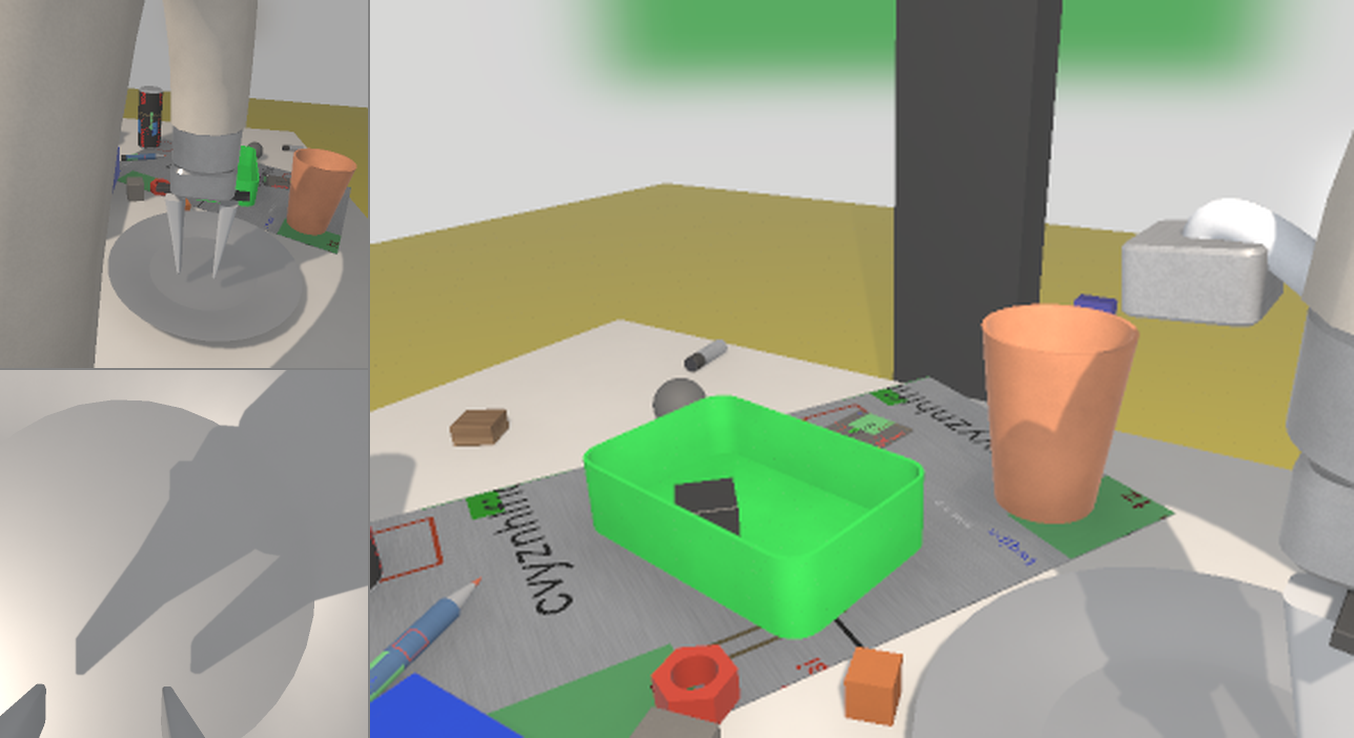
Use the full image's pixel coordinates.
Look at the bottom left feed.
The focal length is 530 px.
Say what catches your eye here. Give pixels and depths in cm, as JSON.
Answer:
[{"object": "plate", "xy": [118, 549], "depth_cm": 18.3}]

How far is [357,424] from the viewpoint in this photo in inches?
7.08

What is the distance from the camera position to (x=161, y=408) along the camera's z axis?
18.0 cm

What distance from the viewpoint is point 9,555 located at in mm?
179

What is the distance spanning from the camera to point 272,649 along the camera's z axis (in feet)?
0.636

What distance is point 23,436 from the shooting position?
176 millimetres

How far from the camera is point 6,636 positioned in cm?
18.2

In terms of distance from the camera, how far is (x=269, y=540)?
0.622ft

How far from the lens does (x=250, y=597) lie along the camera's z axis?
19.1cm
